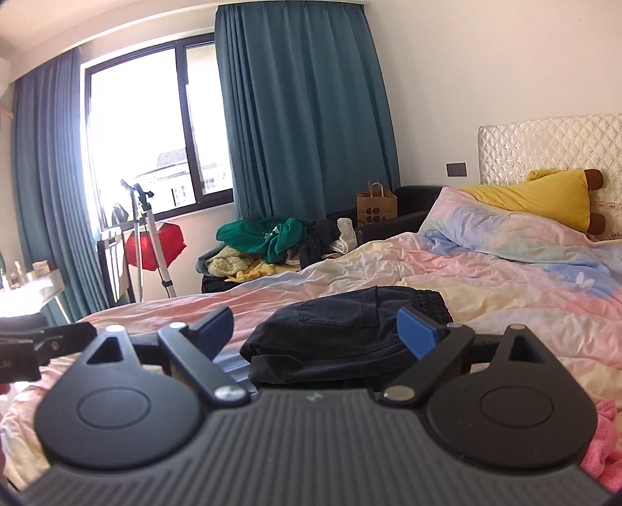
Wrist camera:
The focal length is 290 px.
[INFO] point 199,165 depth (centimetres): 210.9
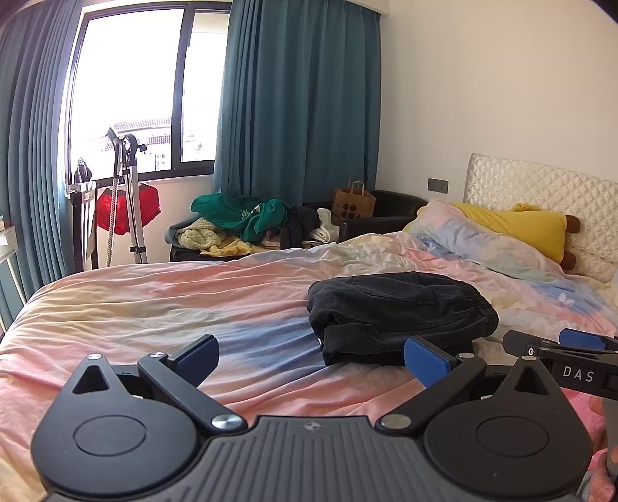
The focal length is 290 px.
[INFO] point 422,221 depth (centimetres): 137.9
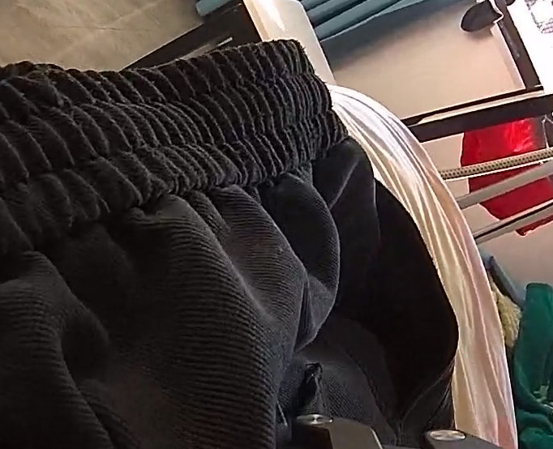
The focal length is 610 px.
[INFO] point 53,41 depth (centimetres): 138.6
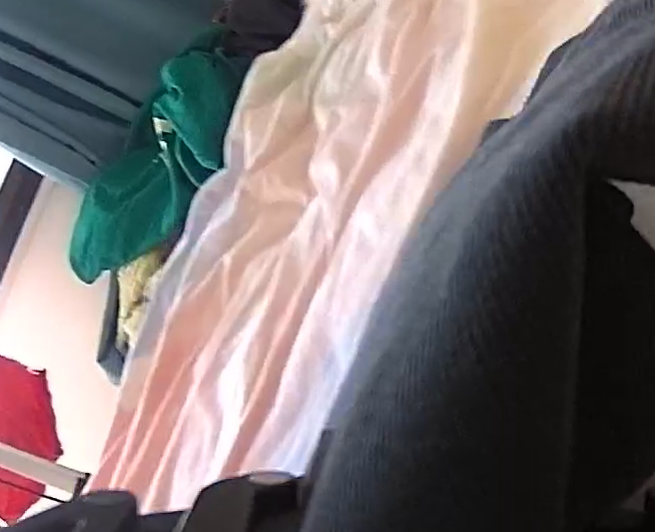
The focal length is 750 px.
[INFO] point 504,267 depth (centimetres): 7.2
